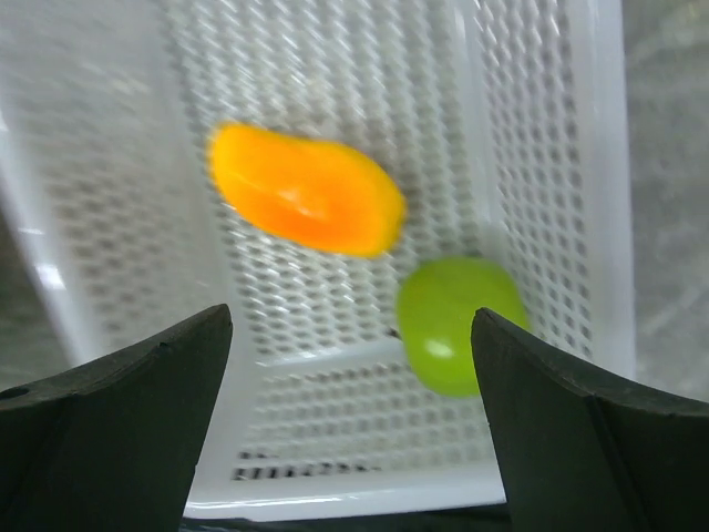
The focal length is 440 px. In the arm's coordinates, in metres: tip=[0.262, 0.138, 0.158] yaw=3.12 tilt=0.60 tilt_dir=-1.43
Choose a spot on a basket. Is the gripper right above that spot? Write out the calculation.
Basket: at (554, 111)
Spot straight below the gripper: (374, 248)
Error right in the image ≈ 0.080 m
Error up in the image ≈ 0.071 m
Image right, in the arm's axes = (cos(yaw), sin(yaw)) = (cos(3.12), sin(3.12)) = (-1.000, 0.022)
Image up, in the arm's axes = (-sin(yaw), cos(yaw)) = (-0.022, -1.000)
Move = error right · image right + error up · image up = 0.080 · (-1.000, 0.022) + 0.071 · (-0.022, -1.000) = (-0.082, -0.069) m
Goal = tip + move = (0.262, 0.138) + (-0.082, -0.069) = (0.180, 0.069) m
Length of the move = √((-0.082)² + (-0.069)²) = 0.107 m
Lined up (within 0.02 m)? 0.107 ≥ 0.02, so no
